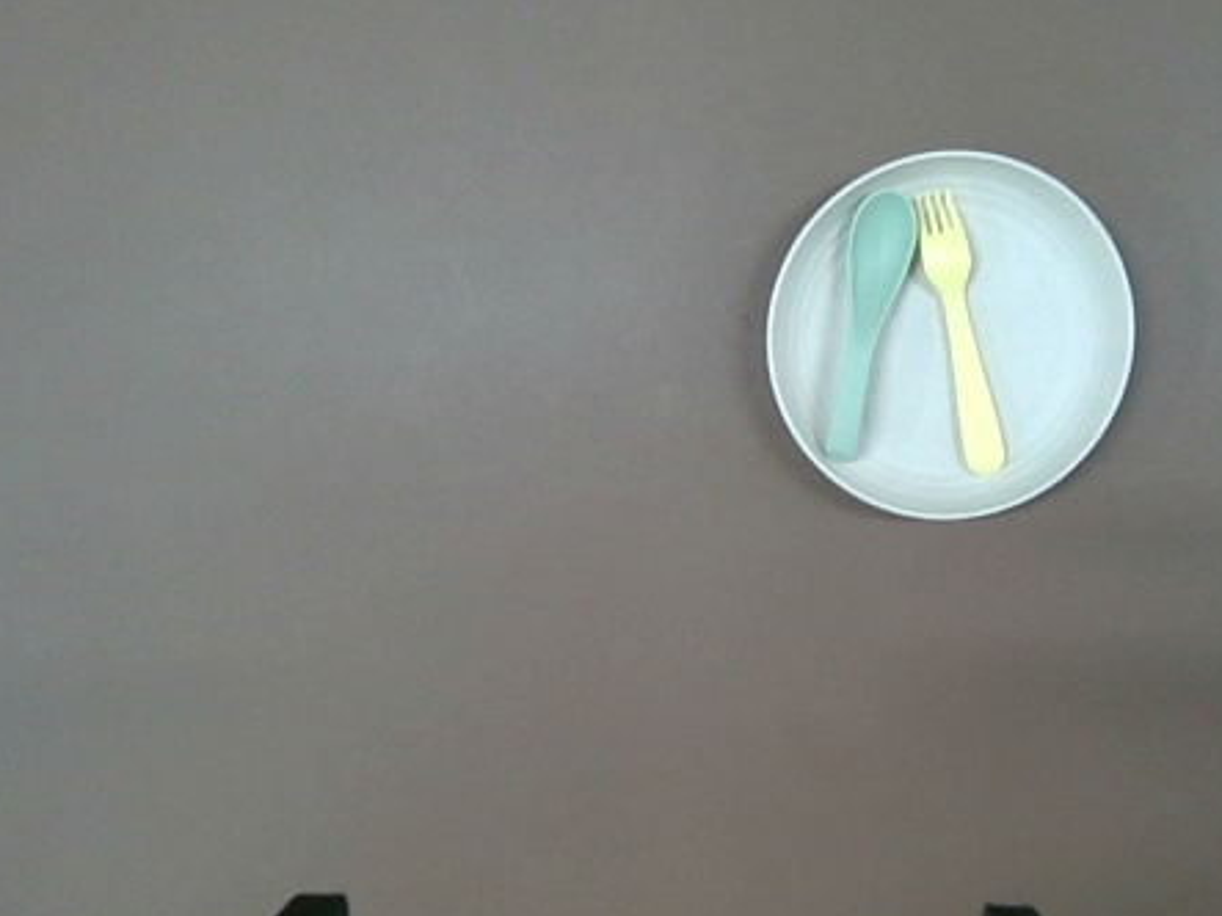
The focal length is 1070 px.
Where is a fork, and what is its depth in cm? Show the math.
Position in the image: (942, 230)
Edge pixels: (933, 191), (989, 472)
Span in pixels = √((989 - 933)² + (472 - 191)²) = 287 px
True span ≈ 16.0 cm
Distance from the camera = focal length · true span / span in pixels = 1070 · 16.0 / 287 = 59.7 cm
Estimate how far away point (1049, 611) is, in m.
0.631
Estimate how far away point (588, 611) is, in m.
0.656
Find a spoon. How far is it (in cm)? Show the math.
Position in the image: (881, 233)
Edge pixels: (858, 448), (888, 190)
Span in pixels = √((888 - 858)² + (448 - 190)²) = 260 px
True span ≈ 14.3 cm
Distance from the camera = focal length · true span / span in pixels = 1070 · 14.3 / 260 = 58.9 cm
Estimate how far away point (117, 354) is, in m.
0.656
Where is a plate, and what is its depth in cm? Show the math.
Position in the image: (1052, 307)
Edge pixels: (768, 333), (1132, 333)
Span in pixels = 1132 - 768 = 364 px
True span ≈ 20.3 cm
Distance from the camera = focal length · true span / span in pixels = 1070 · 20.3 / 364 = 59.7 cm
